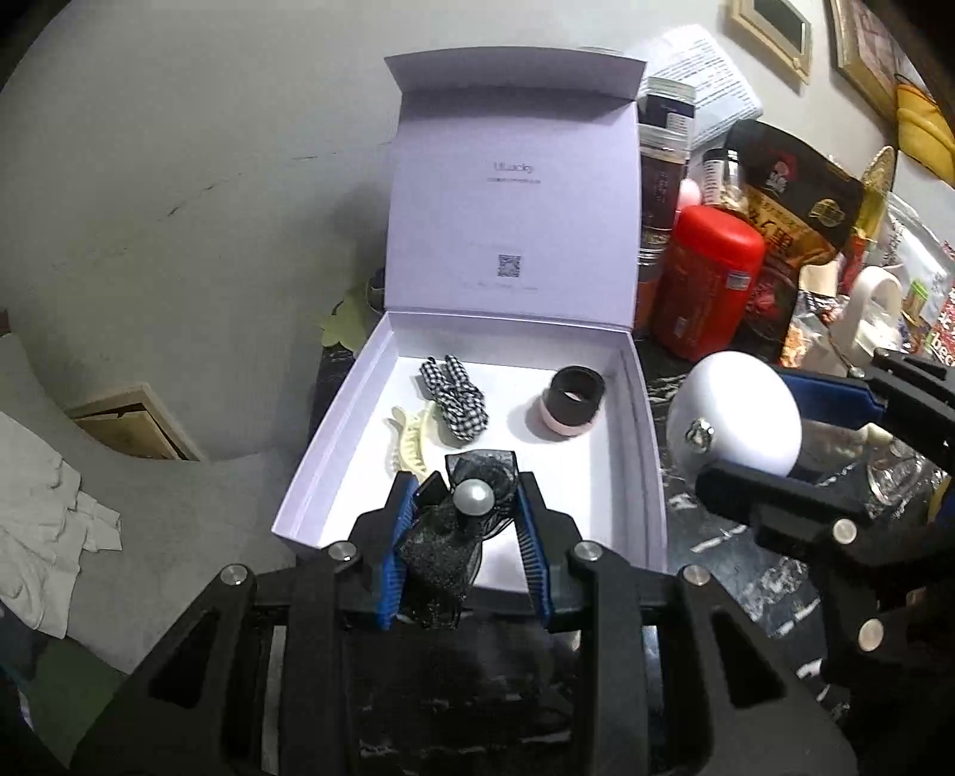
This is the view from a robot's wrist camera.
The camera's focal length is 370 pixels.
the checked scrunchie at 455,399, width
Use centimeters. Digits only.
3.6
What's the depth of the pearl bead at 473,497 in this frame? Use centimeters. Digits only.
9.7
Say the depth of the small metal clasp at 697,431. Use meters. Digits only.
0.088
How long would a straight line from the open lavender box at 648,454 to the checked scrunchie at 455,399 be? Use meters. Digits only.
0.155
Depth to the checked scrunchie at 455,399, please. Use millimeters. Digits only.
297
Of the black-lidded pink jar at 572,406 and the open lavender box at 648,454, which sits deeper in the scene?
black-lidded pink jar
